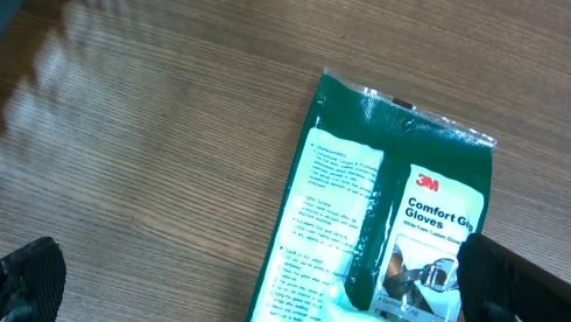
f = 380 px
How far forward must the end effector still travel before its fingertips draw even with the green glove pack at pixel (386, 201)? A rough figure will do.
12 centimeters

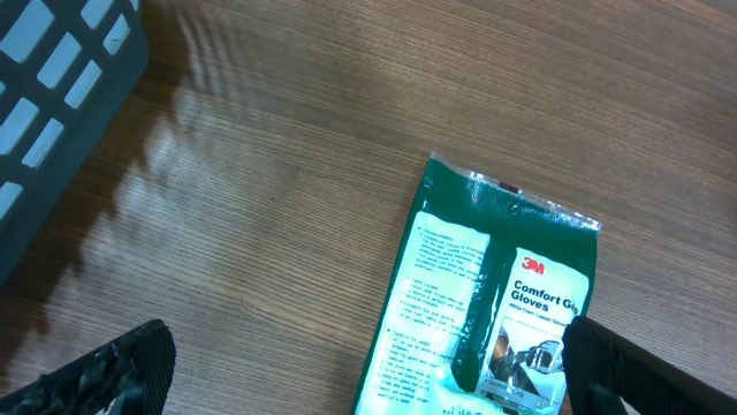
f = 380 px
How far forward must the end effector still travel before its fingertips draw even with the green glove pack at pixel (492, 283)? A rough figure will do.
12 centimeters

